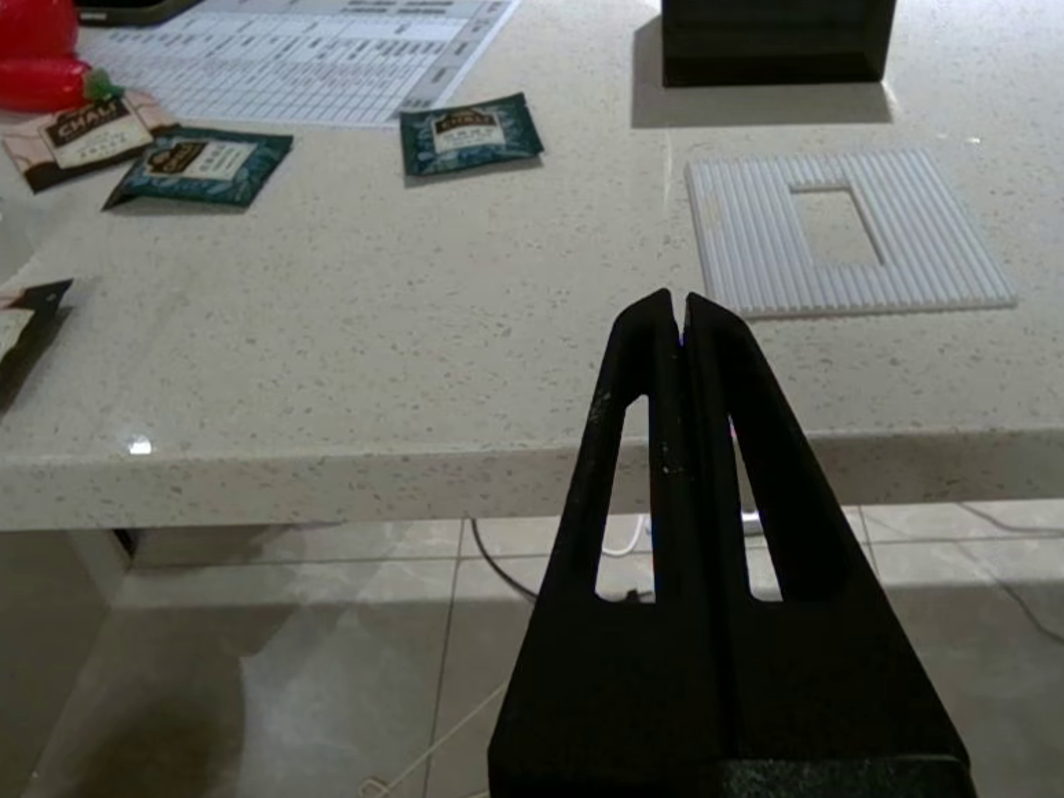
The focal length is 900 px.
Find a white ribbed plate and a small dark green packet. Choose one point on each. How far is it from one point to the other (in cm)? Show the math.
White ribbed plate: at (934, 272), depth ≈ 37.6 cm
Small dark green packet: at (474, 135), depth ≈ 48.1 cm
Gap across the image ≈ 22.4 cm
Depth gap = 48.1 - 37.6 = 10.5 cm
Total distance = √(gap across the image² + depth gap²) = √(22.4² + 10.5²) = 24.7 cm
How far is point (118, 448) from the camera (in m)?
0.311
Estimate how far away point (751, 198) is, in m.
0.429
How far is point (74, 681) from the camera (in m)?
1.236
